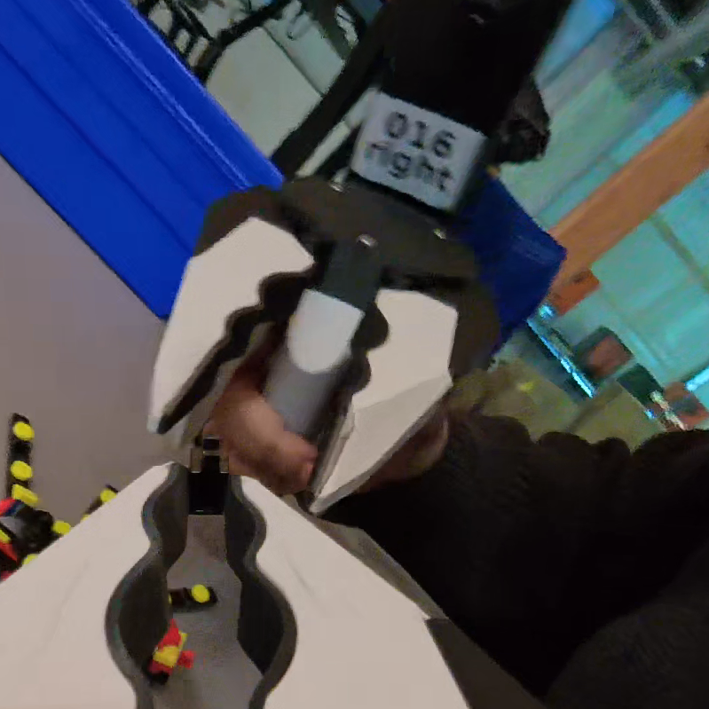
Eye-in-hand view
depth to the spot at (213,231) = 23 cm
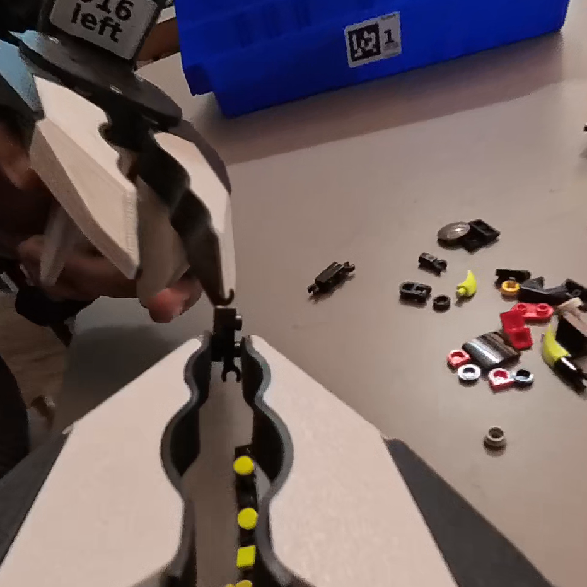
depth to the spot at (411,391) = 22 cm
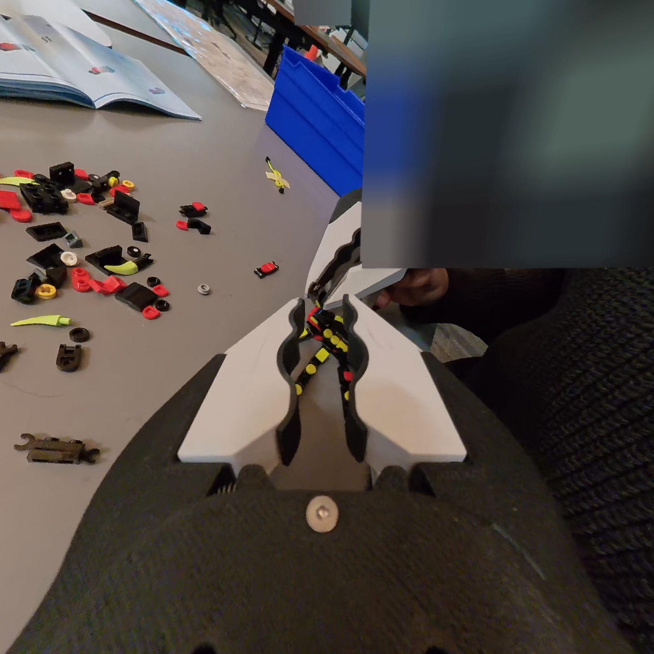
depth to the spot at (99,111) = 25 cm
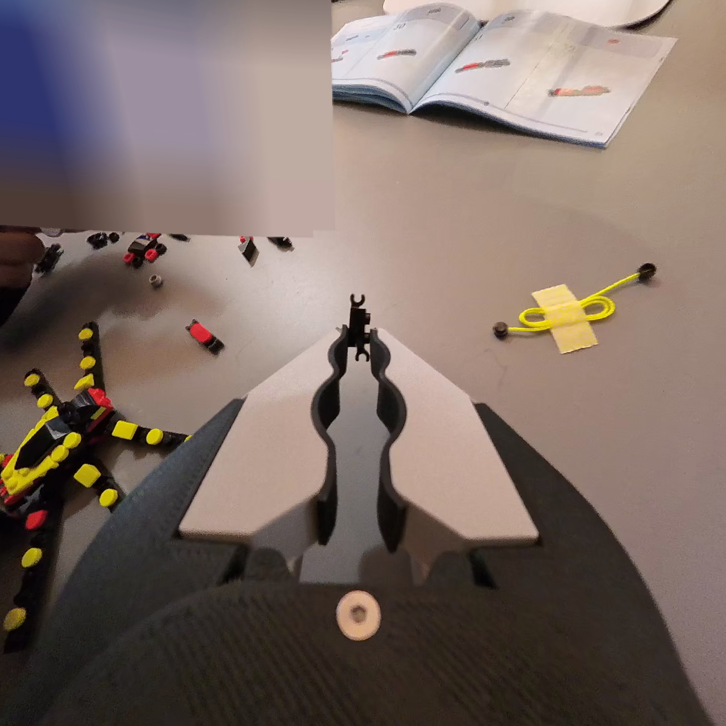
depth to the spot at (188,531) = 6 cm
